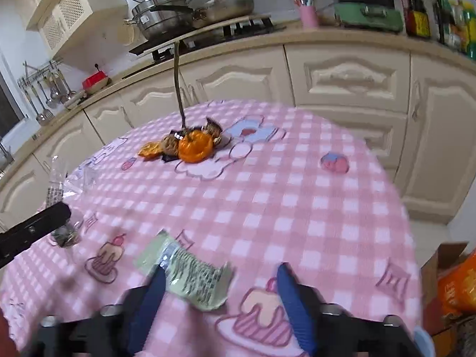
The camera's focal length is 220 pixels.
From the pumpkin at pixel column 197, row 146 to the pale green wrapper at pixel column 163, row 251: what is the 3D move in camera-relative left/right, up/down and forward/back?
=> left 0.018 m, down 0.104 m, back 0.073 m
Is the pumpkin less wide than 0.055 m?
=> yes
